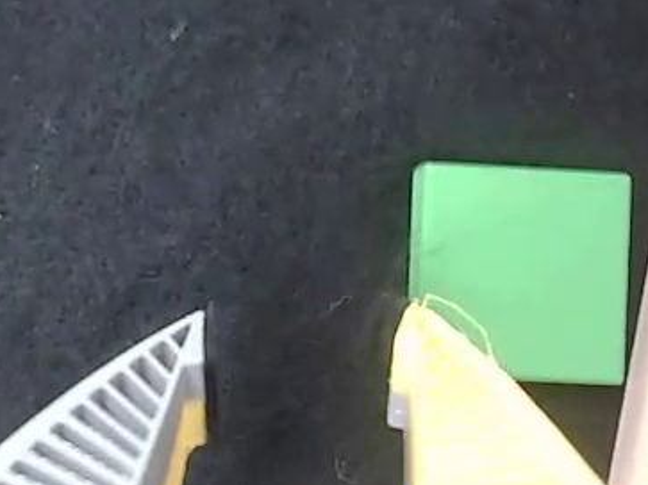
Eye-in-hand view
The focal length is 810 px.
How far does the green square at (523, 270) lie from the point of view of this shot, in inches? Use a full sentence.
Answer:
The green square at (523, 270) sits 5.3in from the camera.
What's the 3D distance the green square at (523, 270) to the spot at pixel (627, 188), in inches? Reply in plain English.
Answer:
Straight-line distance, the green square at (523, 270) to the spot at pixel (627, 188): 0.9in.
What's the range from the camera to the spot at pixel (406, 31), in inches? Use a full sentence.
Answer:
The depth of the spot at pixel (406, 31) is 5.5in.
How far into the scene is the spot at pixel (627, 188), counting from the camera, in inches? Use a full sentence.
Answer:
From the look of it, the spot at pixel (627, 188) is 5.4in from the camera.
